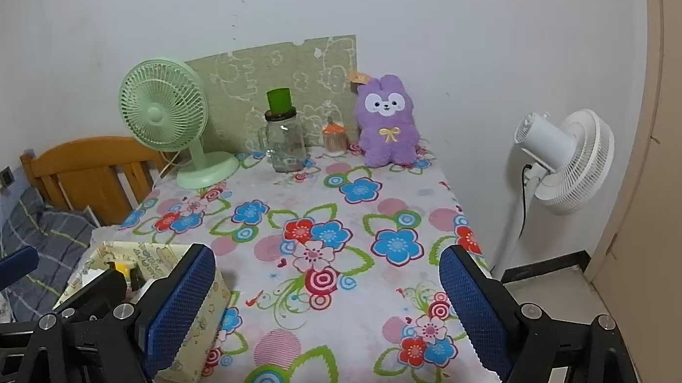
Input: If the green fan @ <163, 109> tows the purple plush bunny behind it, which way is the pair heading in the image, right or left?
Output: left
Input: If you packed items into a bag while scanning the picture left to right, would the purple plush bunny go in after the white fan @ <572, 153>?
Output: no
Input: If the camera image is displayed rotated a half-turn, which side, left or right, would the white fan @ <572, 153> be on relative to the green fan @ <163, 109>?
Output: left
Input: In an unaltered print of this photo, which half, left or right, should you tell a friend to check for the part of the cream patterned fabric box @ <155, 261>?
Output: left
